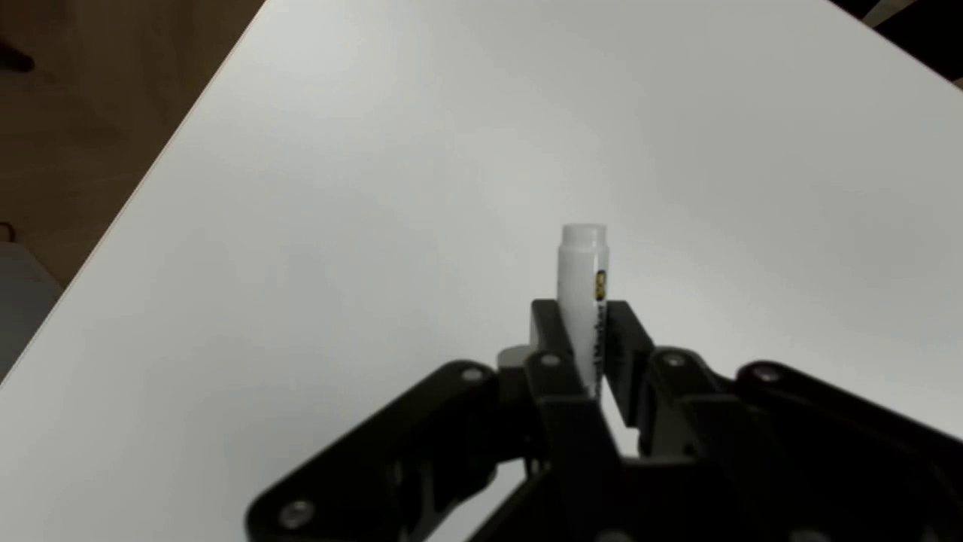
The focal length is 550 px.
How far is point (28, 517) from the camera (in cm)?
36.4
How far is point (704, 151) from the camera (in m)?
0.401
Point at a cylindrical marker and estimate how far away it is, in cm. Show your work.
Position in the image: (583, 251)
Edge pixels: (560, 309), (606, 311)
Span in the image = √((606 - 560)² + (311 - 309)²) = 46 px
Real span ≈ 1.3 cm
Distance from the camera = focal length · real span / span in the image = 550 · 1.3 / 46 = 15.5 cm
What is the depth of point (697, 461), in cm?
9.4
